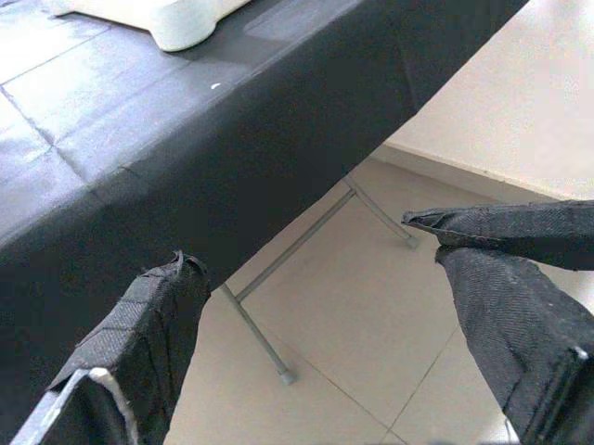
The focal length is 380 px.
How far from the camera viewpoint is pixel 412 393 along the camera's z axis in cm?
80.1

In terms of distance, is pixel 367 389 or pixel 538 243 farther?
pixel 367 389

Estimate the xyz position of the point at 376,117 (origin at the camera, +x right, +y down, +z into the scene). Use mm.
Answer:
(66, -90, 330)

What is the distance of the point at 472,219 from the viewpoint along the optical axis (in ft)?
0.29

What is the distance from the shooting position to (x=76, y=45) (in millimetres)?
427

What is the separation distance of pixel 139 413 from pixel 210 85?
0.25m

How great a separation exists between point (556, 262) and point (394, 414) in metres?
0.81

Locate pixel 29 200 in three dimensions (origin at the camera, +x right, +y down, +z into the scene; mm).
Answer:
(-164, -12, 228)

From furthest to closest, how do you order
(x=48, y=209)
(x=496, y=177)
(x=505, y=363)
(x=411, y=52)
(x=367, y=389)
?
(x=496, y=177) → (x=367, y=389) → (x=411, y=52) → (x=48, y=209) → (x=505, y=363)

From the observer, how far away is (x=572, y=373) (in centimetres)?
5.7

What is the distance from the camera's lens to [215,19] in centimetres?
33.8

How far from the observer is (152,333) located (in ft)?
0.23

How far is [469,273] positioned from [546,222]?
1.9 cm

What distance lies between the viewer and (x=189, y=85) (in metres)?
0.28

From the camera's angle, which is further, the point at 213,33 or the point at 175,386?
the point at 213,33

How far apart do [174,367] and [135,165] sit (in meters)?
0.19

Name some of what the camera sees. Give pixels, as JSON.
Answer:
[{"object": "floor", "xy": [371, 316]}]

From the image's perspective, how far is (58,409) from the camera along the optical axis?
0.05 meters
